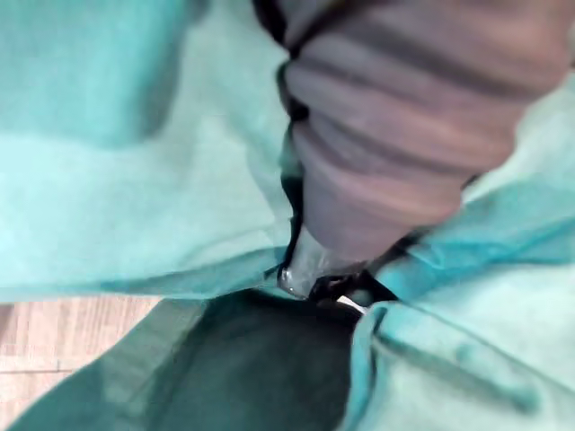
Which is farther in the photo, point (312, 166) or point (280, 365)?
point (280, 365)

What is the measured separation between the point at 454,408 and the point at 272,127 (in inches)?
3.35

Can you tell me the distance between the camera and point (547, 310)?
2.60 inches

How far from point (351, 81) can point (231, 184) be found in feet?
0.115

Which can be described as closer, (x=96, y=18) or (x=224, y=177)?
(x=96, y=18)

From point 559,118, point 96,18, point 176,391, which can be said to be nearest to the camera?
point 96,18

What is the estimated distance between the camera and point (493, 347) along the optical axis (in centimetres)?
6.9

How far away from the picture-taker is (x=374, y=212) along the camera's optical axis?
6.3cm

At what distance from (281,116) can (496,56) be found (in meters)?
0.041

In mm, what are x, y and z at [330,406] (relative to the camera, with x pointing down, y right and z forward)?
(61, 12, 90)

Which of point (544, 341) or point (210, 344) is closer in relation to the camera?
point (544, 341)

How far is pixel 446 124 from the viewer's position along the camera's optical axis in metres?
0.052

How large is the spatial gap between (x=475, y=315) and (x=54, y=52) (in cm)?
10.2

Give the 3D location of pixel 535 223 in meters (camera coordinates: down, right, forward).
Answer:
(0.000, 0.063, 0.070)

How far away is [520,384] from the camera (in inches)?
2.51

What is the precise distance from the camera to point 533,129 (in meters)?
0.062

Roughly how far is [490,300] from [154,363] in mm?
117

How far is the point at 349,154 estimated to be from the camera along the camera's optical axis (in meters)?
0.059

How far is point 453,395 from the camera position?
66 millimetres

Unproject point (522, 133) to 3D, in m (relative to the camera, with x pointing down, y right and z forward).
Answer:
(-0.021, 0.053, 0.063)

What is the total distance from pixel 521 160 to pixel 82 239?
10.6 centimetres

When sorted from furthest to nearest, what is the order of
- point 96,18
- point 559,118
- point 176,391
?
point 176,391, point 559,118, point 96,18

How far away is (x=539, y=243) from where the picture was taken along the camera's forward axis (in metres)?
0.070
